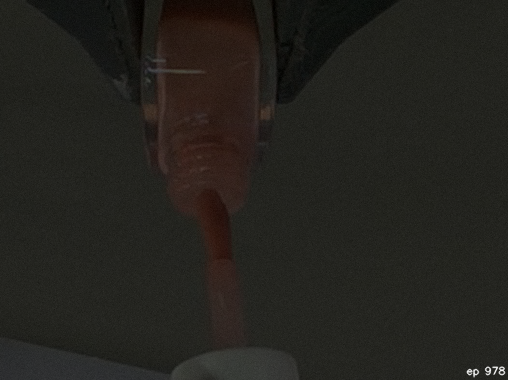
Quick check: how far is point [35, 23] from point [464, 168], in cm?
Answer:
roughly 31.5 centimeters
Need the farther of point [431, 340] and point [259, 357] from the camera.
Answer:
point [431, 340]
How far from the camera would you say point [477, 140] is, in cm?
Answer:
roughly 53.3 centimeters
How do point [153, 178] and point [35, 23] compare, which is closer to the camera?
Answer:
point [35, 23]
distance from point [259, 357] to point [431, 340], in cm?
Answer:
roughly 66.2 centimeters
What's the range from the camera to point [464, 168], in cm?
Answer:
roughly 55.3 centimeters
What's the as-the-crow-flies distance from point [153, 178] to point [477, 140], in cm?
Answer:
roughly 23.8 centimeters
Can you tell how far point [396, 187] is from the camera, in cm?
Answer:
roughly 57.2 centimeters
